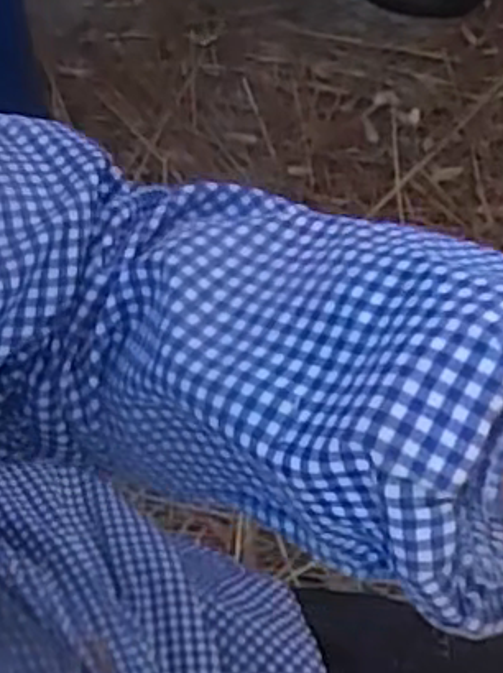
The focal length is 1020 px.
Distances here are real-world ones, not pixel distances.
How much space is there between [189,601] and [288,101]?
2.699ft

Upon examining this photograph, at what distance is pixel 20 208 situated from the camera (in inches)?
13.88

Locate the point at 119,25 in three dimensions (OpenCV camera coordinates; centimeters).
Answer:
(-17.7, -41.7, 133.0)

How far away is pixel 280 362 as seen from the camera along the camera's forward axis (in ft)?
0.968

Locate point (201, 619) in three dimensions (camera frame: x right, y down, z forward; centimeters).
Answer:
(-2.8, 15.0, 56.1)

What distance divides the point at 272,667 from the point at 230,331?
11.81 inches

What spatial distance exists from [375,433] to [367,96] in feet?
3.430

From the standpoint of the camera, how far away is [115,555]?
0.575m

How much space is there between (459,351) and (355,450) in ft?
0.115

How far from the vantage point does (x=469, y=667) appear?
57.6 centimetres

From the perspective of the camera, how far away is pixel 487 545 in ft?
0.872

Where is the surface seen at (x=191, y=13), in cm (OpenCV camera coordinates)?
(-7.7, -41.9, 129.3)

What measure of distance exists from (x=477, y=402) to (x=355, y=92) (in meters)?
1.054

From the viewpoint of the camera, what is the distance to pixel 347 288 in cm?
29.8

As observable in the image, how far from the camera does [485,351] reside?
0.251 meters

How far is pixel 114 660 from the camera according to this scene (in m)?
0.530

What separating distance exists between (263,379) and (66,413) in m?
0.105

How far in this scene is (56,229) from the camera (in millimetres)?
347
